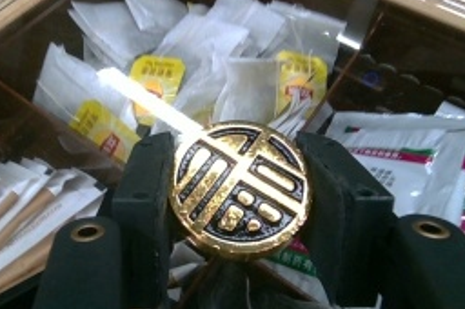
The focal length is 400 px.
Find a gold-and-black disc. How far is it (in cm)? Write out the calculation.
Location: (240, 195)
Endpoints: (240, 122), (240, 259)
Apparent size = 259 − 122 = 137 px
Actual size ≈ 3.3 cm
Distance from the camera = focal length × actual size / apparent size = 400 × 3.3 / 137 = 9.6 cm
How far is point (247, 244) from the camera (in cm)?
8.2
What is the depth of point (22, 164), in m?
0.172
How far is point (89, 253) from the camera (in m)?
0.063
